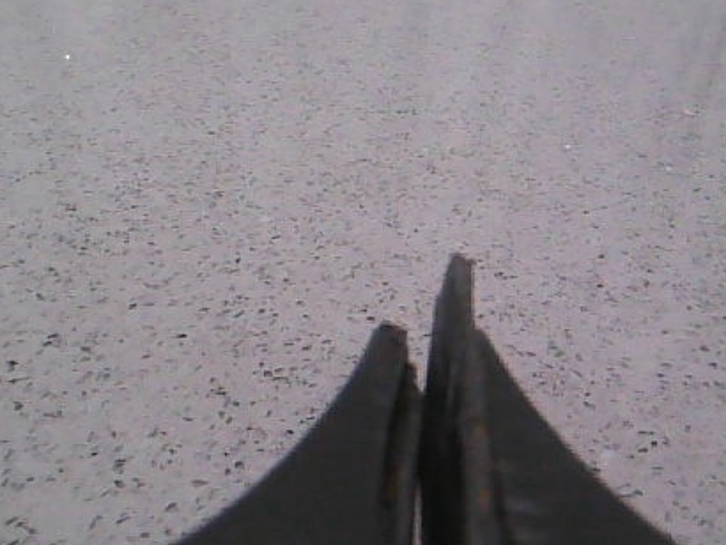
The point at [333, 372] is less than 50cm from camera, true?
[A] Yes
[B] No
[A] Yes

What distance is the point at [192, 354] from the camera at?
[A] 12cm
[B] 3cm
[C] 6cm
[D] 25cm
[D] 25cm

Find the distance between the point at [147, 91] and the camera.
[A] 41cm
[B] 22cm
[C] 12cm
[A] 41cm

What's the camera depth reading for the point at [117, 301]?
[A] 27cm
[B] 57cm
[A] 27cm

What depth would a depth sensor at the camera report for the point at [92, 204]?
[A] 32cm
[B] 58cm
[A] 32cm

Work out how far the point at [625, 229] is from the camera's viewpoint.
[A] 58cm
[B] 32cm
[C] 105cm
[B] 32cm

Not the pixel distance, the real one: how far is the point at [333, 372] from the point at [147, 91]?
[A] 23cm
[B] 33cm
[A] 23cm

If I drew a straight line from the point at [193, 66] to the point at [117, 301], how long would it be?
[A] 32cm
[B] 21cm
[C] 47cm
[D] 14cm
[B] 21cm

